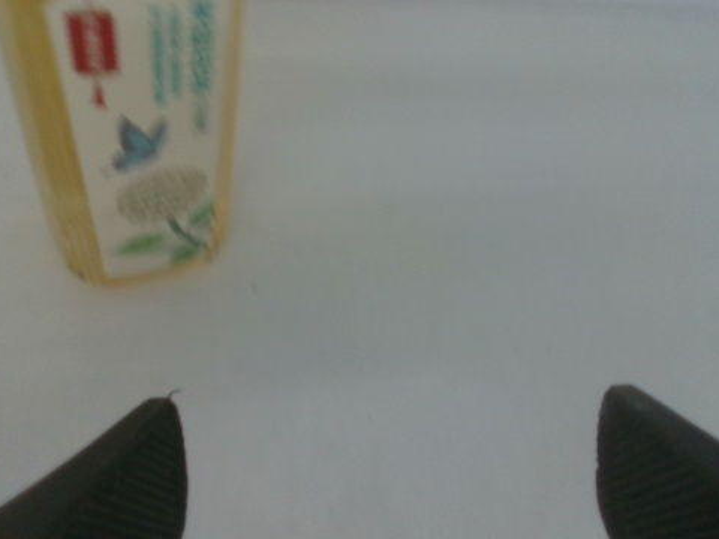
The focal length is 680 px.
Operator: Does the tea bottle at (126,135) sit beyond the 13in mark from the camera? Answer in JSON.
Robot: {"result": false}
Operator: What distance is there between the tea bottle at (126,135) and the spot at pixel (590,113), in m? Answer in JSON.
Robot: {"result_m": 0.279}
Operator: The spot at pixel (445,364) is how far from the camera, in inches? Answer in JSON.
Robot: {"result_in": 10.4}
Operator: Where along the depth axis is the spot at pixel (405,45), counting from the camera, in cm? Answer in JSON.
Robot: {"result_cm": 38.3}
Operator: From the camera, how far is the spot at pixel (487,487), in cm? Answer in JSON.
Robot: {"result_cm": 23.8}
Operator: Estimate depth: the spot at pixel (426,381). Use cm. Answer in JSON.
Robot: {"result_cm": 25.7}
